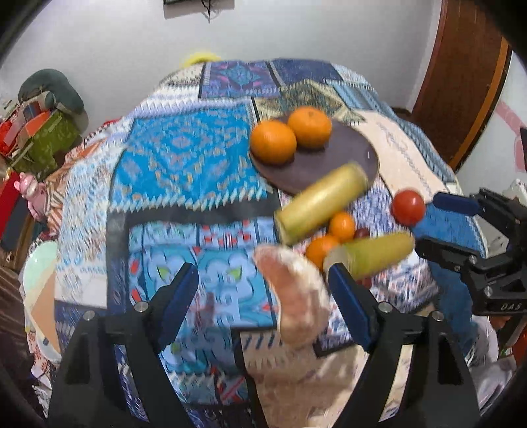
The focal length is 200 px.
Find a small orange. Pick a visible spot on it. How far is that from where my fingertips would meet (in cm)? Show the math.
Where the fingertips would meet: at (263, 265), depth ≈ 13.1 cm
Small orange: at (273, 142), depth ≈ 23.6 cm
Ahead = object depth - fingertip depth = 23.6 - 13.1 = 10.5 cm
Right of the fingertips ≈ 1.2 cm
Down from the fingertips ≈ -12.1 cm
Straight-line distance = sqrt(ahead^2 + right^2 + down^2) = sqrt(10.5^2 + 1.2^2 + (-12.1)^2) = 16.1 cm
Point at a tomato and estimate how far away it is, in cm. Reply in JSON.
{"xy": [408, 208], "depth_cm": 20.3}
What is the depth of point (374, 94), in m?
0.468
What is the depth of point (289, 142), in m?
0.247
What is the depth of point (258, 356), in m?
0.130
